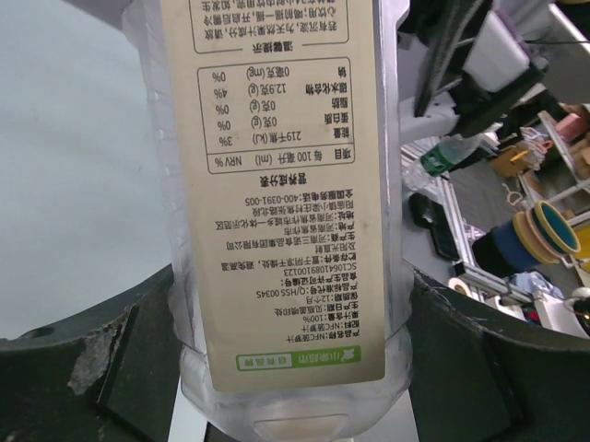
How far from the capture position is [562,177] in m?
4.288

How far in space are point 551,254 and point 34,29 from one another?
1816mm

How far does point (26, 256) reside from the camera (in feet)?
1.230

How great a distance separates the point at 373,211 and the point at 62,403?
7.9 cm

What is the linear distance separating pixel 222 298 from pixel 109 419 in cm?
3.8

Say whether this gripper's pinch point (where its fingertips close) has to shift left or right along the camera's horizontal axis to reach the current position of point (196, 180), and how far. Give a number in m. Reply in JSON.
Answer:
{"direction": "left", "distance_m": 0.024}

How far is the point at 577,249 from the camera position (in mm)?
1529

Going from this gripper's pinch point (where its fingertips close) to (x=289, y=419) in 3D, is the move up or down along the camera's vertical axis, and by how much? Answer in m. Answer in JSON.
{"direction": "down", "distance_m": 0.040}

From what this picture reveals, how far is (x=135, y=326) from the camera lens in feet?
0.317

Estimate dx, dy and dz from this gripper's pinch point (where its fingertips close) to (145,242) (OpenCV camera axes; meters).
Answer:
(-0.192, 0.006, 0.304)

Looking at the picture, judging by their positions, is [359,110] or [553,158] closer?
[359,110]

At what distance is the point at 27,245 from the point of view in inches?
14.95

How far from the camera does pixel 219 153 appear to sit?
0.090 m

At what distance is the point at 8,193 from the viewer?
0.396 metres

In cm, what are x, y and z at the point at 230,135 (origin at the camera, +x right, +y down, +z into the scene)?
(-1.7, -2.2, 8.9)

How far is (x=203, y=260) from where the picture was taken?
94 millimetres

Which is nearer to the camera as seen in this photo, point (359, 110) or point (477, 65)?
point (359, 110)

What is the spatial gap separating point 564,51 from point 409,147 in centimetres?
44.5

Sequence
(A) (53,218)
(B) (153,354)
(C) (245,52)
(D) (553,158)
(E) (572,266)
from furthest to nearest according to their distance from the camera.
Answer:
(D) (553,158) → (E) (572,266) → (A) (53,218) → (B) (153,354) → (C) (245,52)

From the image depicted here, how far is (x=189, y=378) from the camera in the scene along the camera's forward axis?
107 millimetres

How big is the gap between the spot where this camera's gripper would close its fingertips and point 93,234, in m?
0.365

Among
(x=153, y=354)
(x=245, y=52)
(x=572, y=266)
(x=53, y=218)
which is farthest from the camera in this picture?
(x=572, y=266)

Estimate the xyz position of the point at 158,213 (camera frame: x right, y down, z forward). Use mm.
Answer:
(-189, -15, 485)

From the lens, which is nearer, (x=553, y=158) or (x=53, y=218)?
(x=53, y=218)

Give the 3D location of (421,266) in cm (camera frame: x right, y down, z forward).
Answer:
(25.9, 8.9, 75.3)

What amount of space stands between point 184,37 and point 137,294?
72 mm

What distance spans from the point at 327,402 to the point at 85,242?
0.402 metres
